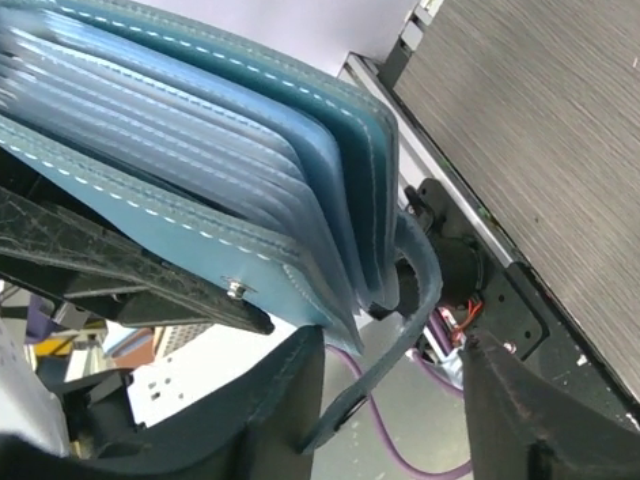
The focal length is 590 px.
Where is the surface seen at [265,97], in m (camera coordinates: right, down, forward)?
(-0.008, -0.021, 0.089)

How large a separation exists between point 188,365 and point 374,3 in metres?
0.443

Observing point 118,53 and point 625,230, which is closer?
point 118,53

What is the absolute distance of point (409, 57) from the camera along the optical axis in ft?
2.089

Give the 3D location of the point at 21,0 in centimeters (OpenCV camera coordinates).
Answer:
(-4.4, -3.5, 9.5)

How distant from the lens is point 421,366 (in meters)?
0.568

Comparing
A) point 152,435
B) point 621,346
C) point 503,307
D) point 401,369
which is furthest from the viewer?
point 401,369

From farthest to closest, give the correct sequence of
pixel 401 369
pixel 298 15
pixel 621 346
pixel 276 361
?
pixel 298 15, pixel 401 369, pixel 621 346, pixel 276 361

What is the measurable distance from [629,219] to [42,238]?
0.377 metres

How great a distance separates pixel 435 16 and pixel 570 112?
199mm

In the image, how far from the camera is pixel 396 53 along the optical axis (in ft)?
2.153

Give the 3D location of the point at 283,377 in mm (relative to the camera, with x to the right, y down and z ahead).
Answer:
(-6, 24, 105)

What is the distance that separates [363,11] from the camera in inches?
26.39

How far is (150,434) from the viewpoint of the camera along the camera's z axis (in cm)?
8.1

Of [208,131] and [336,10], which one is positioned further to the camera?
[336,10]

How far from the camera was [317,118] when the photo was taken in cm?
8.9

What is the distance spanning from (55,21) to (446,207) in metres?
0.480

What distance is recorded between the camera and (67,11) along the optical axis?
0.095 meters

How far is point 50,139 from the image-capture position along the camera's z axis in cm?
9.6

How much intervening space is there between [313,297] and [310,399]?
2.7 cm

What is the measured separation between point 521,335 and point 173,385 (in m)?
0.280

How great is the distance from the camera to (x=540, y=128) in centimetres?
47.1

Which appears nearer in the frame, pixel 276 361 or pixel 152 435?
pixel 152 435
